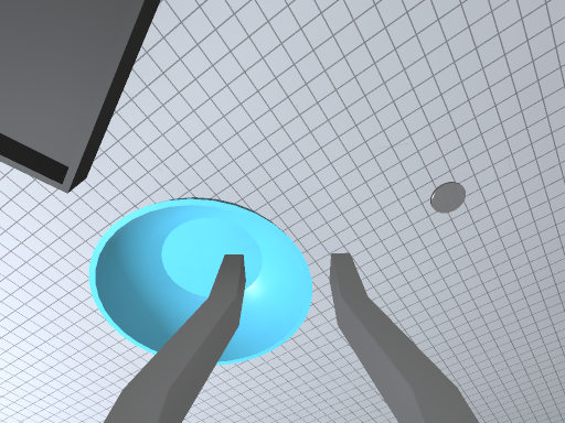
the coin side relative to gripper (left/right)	right
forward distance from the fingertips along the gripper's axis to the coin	0.030 meters
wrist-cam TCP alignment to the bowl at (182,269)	0.063 meters left, 0.019 meters down
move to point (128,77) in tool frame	0.072 meters left, 0.088 meters up, 0.025 meters forward
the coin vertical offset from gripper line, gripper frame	0.026 meters up
